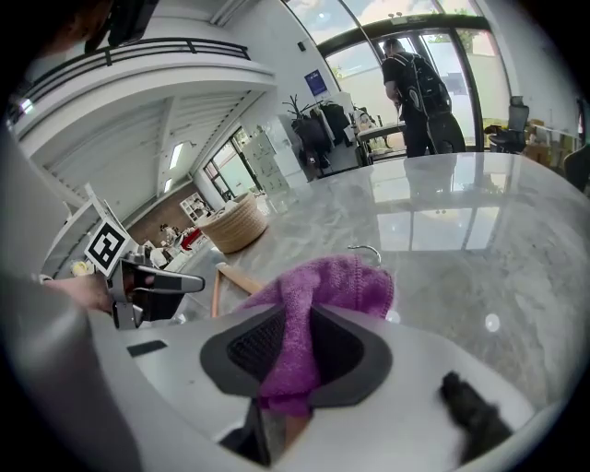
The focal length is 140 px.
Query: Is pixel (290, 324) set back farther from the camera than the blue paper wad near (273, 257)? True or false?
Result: There isn't a blue paper wad in this view.
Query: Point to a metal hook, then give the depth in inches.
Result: (368, 247), 6.4 inches
